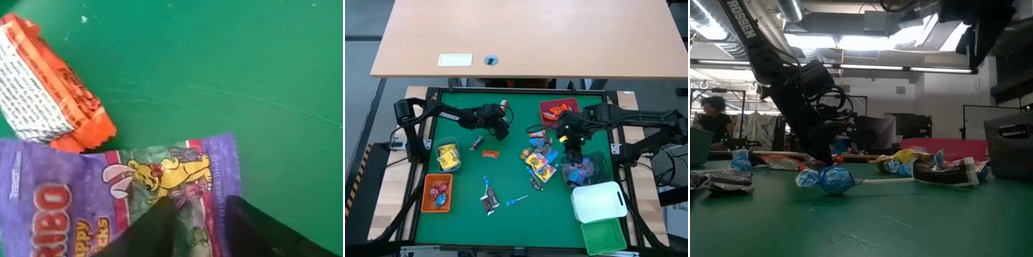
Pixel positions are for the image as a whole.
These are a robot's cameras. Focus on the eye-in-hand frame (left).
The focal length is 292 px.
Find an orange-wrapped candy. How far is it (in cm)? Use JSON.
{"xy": [38, 82], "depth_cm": 9.7}
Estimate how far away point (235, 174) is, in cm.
10.0
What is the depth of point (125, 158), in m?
0.101
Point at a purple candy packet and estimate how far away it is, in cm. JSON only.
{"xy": [119, 223], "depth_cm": 10.2}
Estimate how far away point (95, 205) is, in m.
0.102
